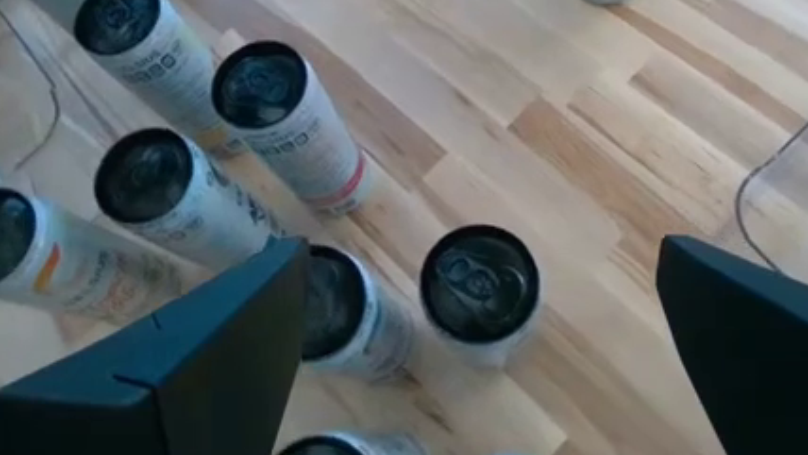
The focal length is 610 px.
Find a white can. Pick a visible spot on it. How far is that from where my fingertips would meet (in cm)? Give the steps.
Where the fingertips would meet: at (492, 258), depth ≈ 10.9 cm
White can: at (21, 252), depth ≈ 30.9 cm
Forward = object depth - fingertip depth = 30.9 - 10.9 = 20.0 cm
Right of the fingertips ≈ -22.0 cm
Down from the fingertips ≈ 3.1 cm
Distance = √(forward² + right² + down²) = √(20.0² + (-22.0)² + 3.1²) = 29.9 cm
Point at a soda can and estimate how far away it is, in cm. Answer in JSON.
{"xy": [134, 38], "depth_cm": 35.5}
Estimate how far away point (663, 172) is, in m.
0.44
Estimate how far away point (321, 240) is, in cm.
45.6
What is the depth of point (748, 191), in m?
0.43
